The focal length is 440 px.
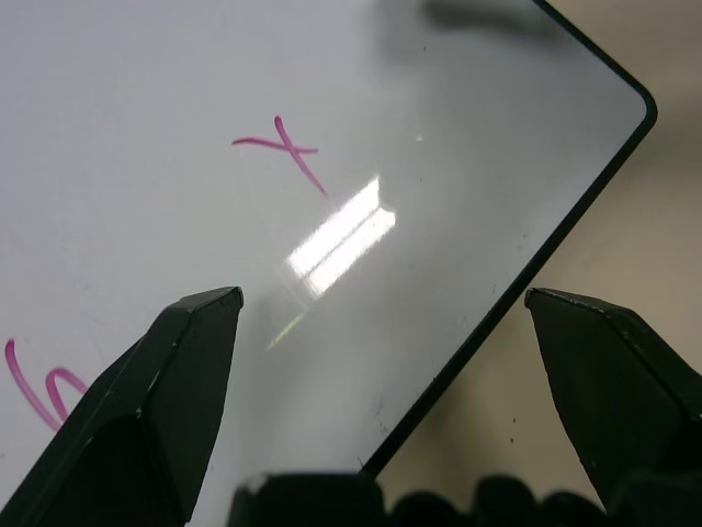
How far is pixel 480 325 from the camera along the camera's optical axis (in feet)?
0.448

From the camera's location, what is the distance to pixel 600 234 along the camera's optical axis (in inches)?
6.09

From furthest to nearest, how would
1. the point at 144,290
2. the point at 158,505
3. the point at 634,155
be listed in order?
the point at 634,155 → the point at 144,290 → the point at 158,505

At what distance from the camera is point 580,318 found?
0.082 m

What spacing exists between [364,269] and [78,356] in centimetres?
8.5

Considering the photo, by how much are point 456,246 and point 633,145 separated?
90 mm

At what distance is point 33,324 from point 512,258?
0.478 ft

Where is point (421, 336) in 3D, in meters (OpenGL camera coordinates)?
(0.022, -0.022, -0.133)

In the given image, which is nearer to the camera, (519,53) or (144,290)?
(144,290)

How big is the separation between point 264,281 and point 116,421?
7.7 centimetres

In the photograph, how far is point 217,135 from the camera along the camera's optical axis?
0.483ft

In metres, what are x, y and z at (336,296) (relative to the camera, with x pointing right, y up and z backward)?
(-0.005, -0.010, -0.134)

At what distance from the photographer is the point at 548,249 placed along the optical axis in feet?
0.490

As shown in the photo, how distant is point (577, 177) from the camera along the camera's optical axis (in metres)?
0.161

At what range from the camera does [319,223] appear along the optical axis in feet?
0.468

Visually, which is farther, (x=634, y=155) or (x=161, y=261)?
(x=634, y=155)

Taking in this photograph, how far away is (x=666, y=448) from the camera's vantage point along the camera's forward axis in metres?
0.062

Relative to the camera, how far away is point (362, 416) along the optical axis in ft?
0.400

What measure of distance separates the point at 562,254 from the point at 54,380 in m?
0.161

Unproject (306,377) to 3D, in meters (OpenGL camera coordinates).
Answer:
(-0.013, -0.032, -0.124)

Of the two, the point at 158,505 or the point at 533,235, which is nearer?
the point at 158,505

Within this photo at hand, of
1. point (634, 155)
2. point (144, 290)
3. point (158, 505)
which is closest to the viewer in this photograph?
point (158, 505)
